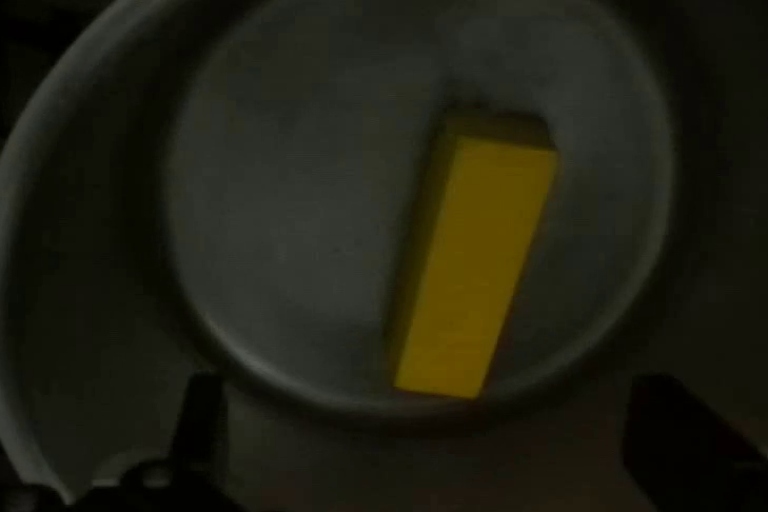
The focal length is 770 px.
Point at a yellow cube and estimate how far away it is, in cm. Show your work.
Position in the image: (479, 258)
Opposite edges: (430, 396), (503, 113)
Apparent size = √((503 - 430)² + (396 - 113)²) = 292 px
Actual size ≈ 8.3 cm
Distance from the camera = focal length × actual size / apparent size = 770 × 8.3 / 292 = 21.9 cm
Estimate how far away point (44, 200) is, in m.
0.16
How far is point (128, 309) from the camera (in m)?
0.23
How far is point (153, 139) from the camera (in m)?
0.22
